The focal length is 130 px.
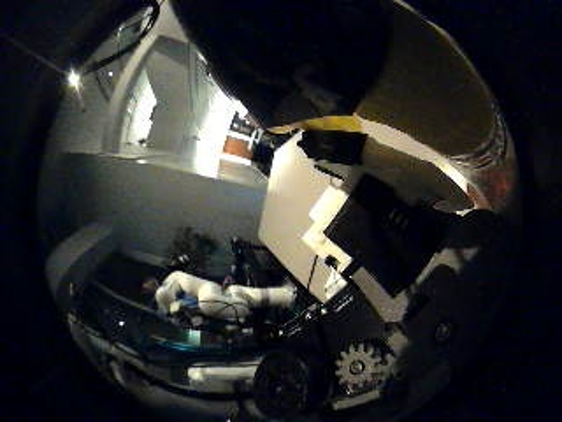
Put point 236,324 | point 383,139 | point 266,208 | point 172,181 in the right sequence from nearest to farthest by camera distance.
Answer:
point 383,139
point 236,324
point 266,208
point 172,181

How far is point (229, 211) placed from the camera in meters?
2.146

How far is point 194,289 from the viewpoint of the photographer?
0.431 metres

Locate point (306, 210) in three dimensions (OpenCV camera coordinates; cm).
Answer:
(11.9, 1.0, 60.8)

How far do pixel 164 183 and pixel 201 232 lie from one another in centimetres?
102.7

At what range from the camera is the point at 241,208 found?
7.181ft

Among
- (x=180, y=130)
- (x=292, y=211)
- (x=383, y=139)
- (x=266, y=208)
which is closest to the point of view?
(x=383, y=139)

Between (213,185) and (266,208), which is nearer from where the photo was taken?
(266,208)

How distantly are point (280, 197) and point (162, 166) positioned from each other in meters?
2.013

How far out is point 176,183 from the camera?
173.7 cm

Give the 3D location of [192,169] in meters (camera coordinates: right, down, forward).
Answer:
(-1.468, -0.639, 1.944)

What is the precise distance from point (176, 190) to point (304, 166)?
2057 mm

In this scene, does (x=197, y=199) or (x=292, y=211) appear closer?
(x=292, y=211)

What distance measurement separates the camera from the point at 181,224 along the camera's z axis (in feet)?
6.397

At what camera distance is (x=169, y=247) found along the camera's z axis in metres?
1.983

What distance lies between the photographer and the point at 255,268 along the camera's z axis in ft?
2.960

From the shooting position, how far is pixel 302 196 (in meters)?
0.666

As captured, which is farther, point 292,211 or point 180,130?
point 180,130

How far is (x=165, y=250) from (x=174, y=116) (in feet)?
10.356

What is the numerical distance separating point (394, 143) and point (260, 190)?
202.9cm

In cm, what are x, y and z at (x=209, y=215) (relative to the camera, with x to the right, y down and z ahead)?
(-116.3, 12.3, 206.3)

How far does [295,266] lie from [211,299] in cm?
38.0

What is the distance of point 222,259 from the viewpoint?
2.386m
